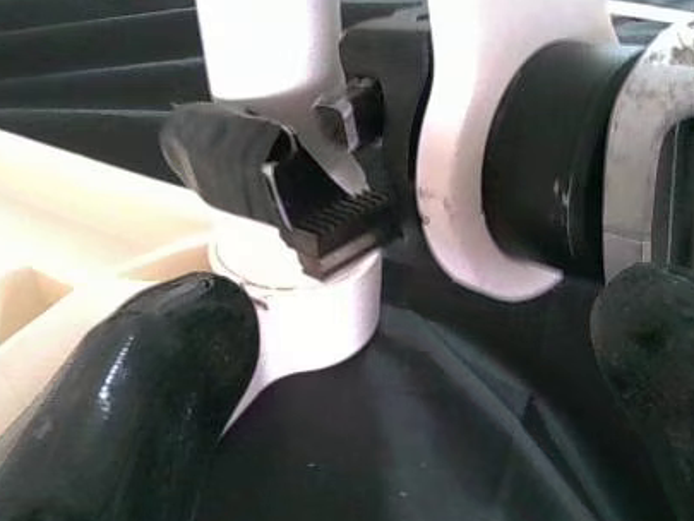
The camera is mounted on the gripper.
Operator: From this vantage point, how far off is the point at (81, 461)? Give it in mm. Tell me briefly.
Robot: The estimated depth of the point at (81, 461) from the camera is 61 millimetres.
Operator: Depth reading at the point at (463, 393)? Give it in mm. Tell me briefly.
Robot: The depth of the point at (463, 393) is 228 millimetres.
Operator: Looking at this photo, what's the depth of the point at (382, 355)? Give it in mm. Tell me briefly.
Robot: In this image, the depth of the point at (382, 355) is roughly 243 millimetres.
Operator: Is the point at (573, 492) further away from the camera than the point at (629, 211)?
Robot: Yep
